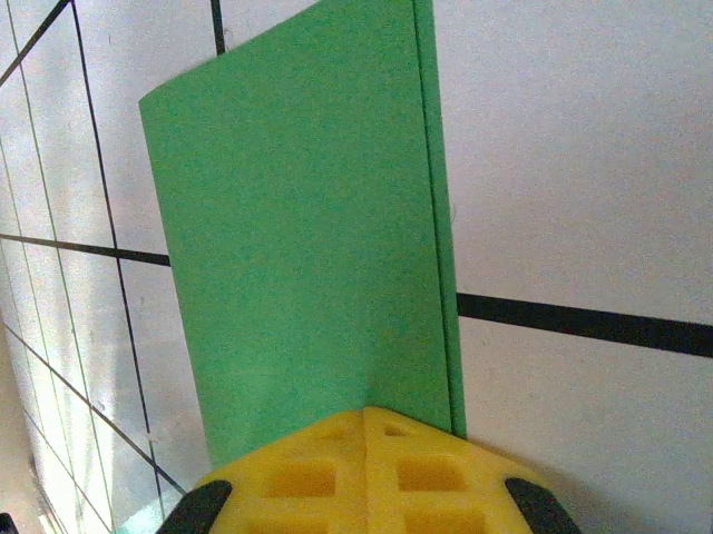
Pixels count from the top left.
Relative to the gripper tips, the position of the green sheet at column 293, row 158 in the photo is higher.
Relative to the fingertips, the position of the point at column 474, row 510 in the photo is lower.
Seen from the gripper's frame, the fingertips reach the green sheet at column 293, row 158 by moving 1 cm to the left, 6 cm up and 1 cm forward.
